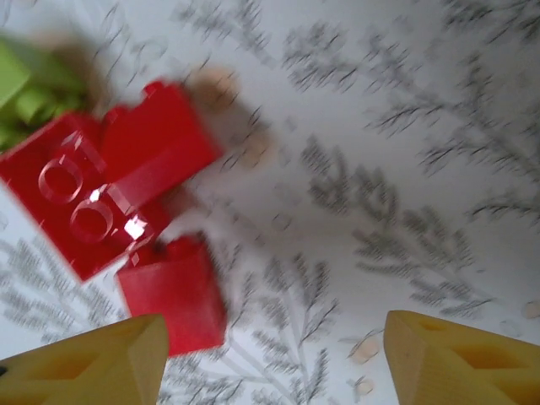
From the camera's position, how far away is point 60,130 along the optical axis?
0.10 metres

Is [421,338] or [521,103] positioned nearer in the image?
[421,338]

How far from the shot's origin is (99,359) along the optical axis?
0.219 feet

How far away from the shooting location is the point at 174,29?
4.63 inches

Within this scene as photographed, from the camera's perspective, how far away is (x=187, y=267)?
0.12m

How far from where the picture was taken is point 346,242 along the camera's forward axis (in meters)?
0.14

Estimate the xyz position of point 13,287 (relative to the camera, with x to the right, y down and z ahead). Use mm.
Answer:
(-106, 35, 133)

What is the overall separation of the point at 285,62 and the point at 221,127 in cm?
3.4

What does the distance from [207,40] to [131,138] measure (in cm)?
4.7

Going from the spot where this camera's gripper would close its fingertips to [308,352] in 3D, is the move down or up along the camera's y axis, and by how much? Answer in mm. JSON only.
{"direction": "down", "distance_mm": 30}

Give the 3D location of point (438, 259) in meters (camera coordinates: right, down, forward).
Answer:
(0.070, 0.024, 0.137)

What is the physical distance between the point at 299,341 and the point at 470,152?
4.14 inches

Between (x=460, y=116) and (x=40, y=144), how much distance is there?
0.15m

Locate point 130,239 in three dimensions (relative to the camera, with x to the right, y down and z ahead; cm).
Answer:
(-4.8, 1.2, 11.1)

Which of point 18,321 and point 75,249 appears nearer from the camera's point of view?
point 75,249

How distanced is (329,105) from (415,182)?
0.05 metres

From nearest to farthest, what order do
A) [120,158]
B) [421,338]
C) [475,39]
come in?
[421,338] → [120,158] → [475,39]

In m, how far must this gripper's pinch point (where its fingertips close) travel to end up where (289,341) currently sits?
0.06

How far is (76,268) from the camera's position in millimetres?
110

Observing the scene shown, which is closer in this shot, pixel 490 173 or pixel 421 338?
pixel 421 338

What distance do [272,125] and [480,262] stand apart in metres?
0.10

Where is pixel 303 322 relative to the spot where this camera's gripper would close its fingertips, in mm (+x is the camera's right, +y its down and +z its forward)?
(12, 16, 47)

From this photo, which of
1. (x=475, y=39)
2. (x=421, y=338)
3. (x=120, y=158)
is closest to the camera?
(x=421, y=338)

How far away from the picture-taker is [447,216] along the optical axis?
0.440 ft

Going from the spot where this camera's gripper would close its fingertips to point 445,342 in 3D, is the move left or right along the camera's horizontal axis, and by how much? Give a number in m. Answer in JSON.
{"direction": "right", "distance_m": 0.036}

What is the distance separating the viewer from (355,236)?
0.441ft

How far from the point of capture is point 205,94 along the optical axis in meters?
0.12
